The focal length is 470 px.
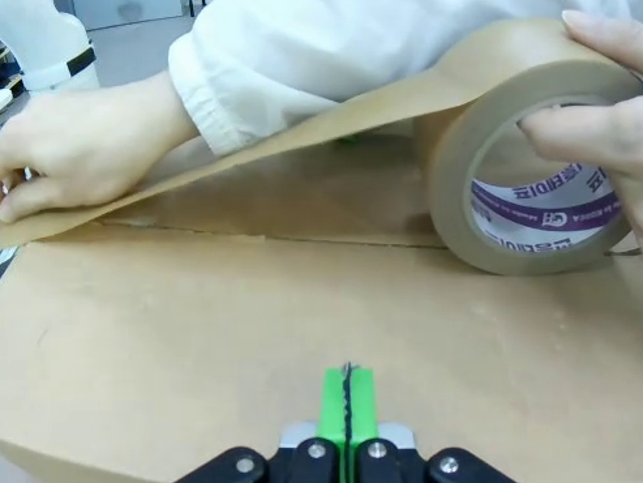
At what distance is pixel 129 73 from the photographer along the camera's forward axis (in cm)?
267.1

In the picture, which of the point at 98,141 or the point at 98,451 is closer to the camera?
the point at 98,451

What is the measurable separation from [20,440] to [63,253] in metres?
0.104

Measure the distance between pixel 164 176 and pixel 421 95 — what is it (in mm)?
153

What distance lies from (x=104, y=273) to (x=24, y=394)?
0.235ft

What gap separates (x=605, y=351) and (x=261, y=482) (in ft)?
0.505

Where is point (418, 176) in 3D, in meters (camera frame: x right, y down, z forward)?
(0.056, -0.038, 0.268)

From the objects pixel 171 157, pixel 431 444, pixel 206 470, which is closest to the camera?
pixel 206 470

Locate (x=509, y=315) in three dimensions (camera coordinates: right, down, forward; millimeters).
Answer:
(79, 30, 183)

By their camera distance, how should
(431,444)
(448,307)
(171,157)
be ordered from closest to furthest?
(431,444), (448,307), (171,157)

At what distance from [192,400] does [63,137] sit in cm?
14.7

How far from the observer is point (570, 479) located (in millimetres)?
137

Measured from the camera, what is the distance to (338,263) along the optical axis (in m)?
0.218

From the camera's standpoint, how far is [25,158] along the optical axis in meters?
0.211

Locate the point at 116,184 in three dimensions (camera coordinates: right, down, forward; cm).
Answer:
(-10.4, -3.0, 22.2)

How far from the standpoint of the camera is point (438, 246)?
22.6 centimetres

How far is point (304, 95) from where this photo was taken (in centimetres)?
20.2

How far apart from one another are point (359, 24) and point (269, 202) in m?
0.106

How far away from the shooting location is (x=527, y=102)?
6.23 inches

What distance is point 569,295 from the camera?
200 millimetres

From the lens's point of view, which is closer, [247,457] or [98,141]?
[247,457]

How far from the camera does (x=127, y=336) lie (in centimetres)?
17.4
